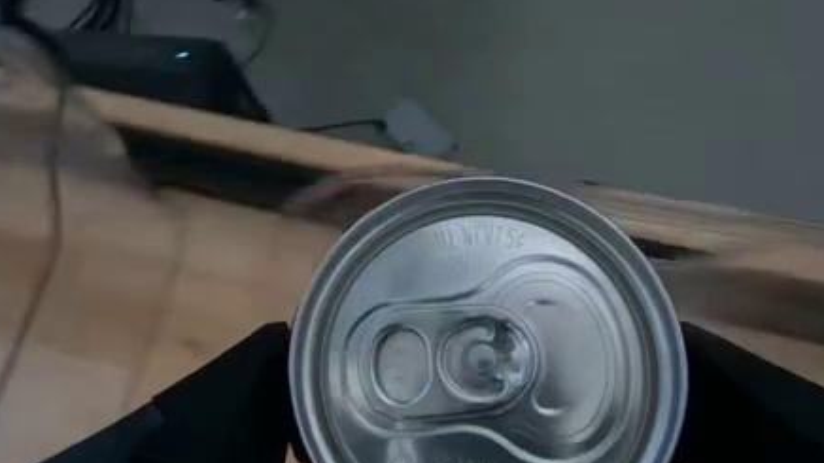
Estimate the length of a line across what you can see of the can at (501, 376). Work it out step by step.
Real size ≈ 5.4 cm
Edges: (290, 376), (685, 376)
Size in pixels = 685 - 290 = 395 px
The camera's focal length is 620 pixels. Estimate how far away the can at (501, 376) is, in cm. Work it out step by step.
Depth = focal length · real size / size in pixels = 620 · 5.4 / 395 = 8.5 cm
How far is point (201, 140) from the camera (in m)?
0.28
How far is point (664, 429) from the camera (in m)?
0.08
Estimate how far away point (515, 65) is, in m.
0.98
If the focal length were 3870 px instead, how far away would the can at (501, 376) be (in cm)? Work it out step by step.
Depth = focal length · real size / size in pixels = 3870 · 5.4 / 395 = 52.9 cm
